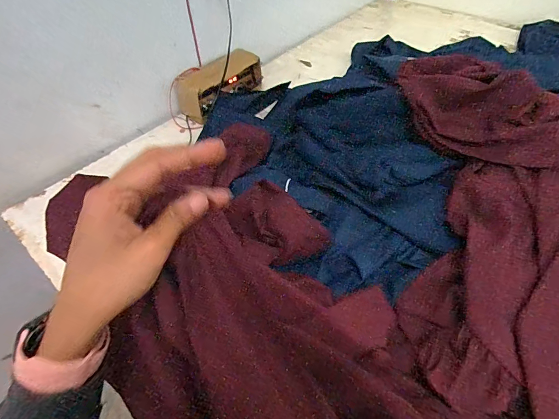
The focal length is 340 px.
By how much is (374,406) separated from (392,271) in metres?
0.146

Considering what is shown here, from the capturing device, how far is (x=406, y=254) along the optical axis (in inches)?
16.63

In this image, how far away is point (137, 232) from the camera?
0.229m

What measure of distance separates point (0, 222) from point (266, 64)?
0.630 m

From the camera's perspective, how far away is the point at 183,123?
702 mm

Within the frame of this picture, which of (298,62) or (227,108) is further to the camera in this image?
(298,62)

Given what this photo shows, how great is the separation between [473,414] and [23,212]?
685 millimetres

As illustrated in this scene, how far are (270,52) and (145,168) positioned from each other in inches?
28.51

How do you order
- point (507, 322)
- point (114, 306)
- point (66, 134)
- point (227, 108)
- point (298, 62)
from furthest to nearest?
point (298, 62)
point (227, 108)
point (66, 134)
point (507, 322)
point (114, 306)

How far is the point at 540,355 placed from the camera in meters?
0.327

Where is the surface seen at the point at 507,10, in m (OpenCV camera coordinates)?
(0.656, -0.572, 0.987)

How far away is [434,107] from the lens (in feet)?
1.507

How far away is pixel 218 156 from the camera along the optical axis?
254mm

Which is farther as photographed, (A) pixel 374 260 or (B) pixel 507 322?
(A) pixel 374 260

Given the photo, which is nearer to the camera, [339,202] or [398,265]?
[398,265]

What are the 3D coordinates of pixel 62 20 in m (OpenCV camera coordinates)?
(-0.290, -0.253, 0.459)

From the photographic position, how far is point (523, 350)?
330 millimetres

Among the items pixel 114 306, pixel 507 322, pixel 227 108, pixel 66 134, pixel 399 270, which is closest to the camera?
pixel 114 306

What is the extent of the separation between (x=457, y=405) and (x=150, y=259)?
0.295m

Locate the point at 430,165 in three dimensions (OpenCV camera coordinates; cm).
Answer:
(19.5, -5.7, 44.4)

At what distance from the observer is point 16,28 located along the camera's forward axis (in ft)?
1.253

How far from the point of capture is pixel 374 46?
0.799 m

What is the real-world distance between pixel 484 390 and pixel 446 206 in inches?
7.84
